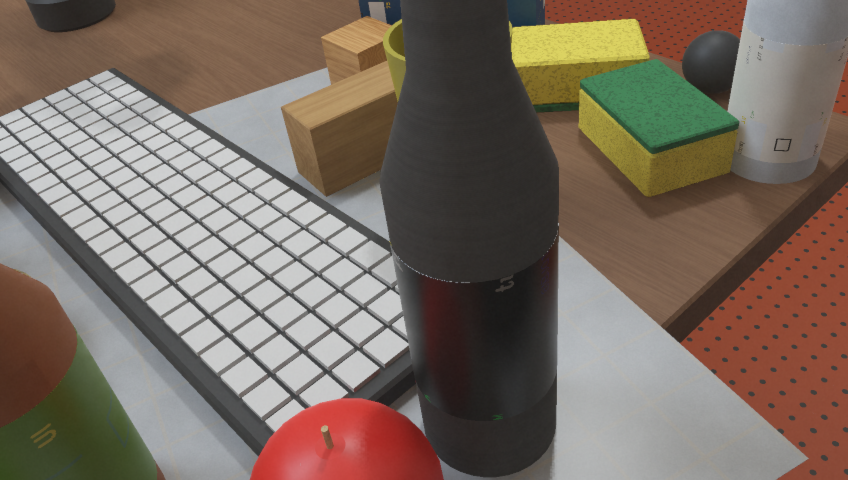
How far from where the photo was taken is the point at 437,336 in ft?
0.870

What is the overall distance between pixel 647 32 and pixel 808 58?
7.806 feet

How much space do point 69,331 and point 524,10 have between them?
1.336ft

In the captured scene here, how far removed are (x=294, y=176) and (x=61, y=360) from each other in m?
0.268

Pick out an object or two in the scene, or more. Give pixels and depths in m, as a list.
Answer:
- ball (711, 61): 0.497 m
- sponge (572, 58): 0.505 m

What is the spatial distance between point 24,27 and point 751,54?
694 mm

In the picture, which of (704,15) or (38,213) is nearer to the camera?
(38,213)

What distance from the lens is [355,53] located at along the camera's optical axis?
0.535 meters

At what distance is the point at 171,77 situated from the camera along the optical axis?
0.638 meters

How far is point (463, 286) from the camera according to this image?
0.798 ft

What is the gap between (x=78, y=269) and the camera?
0.453 metres

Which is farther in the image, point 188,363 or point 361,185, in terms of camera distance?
point 361,185

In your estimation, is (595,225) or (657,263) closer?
(657,263)

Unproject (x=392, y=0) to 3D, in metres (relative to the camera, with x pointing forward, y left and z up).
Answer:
(0.569, 0.024, 0.183)

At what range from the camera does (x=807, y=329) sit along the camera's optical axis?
1.543 m

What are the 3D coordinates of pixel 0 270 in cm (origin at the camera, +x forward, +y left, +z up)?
(24.3, 13.8, -1.0)

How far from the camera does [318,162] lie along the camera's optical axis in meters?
0.463

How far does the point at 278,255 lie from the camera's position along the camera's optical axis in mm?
416
